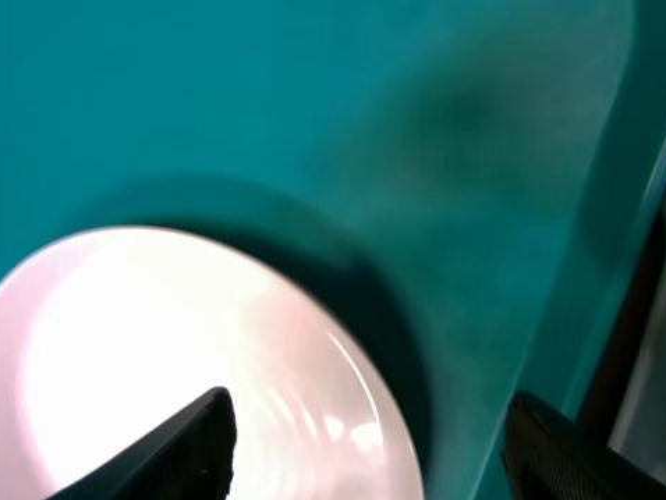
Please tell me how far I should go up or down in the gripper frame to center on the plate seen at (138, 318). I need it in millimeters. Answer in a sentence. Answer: Go 24 mm down.
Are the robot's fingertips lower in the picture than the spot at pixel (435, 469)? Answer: No.
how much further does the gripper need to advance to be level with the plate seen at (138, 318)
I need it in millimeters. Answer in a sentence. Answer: That'd be 72 mm.
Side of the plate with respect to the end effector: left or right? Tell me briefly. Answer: Left, as far as I can tell.
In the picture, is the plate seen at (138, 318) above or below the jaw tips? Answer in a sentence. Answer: The plate seen at (138, 318) appears above the jaw tips in the picture.
